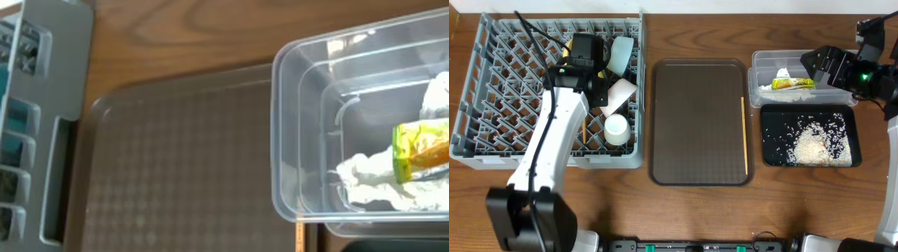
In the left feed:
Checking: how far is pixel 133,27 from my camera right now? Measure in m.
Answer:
I'd say 0.579 meters.
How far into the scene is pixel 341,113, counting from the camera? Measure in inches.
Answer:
Approximately 15.6 inches.
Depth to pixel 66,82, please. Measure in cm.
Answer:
It's 57.3 centimeters away.
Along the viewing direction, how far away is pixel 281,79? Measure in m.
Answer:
About 0.336 meters from the camera.
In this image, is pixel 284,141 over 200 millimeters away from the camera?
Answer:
yes
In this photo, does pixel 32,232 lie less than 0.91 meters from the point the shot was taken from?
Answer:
yes
